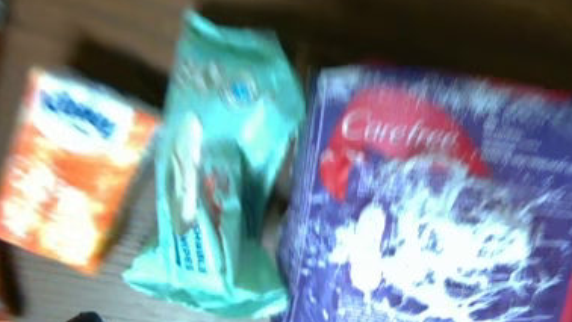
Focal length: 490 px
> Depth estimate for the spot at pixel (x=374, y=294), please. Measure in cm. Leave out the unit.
18.2
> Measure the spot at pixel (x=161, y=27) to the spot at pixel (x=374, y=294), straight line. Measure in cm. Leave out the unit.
14.6
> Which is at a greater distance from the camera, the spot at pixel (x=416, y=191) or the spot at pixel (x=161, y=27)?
spot at pixel (x=161, y=27)
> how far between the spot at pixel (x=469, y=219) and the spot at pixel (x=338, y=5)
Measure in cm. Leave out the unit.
11.2
